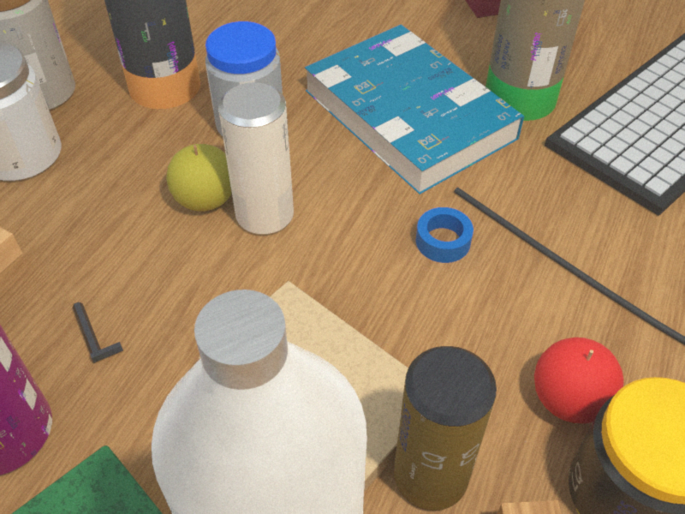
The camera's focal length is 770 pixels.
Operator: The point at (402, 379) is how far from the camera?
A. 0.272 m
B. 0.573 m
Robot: B. 0.573 m
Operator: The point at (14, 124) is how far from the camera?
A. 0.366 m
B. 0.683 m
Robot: B. 0.683 m
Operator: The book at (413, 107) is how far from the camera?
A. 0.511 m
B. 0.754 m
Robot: B. 0.754 m
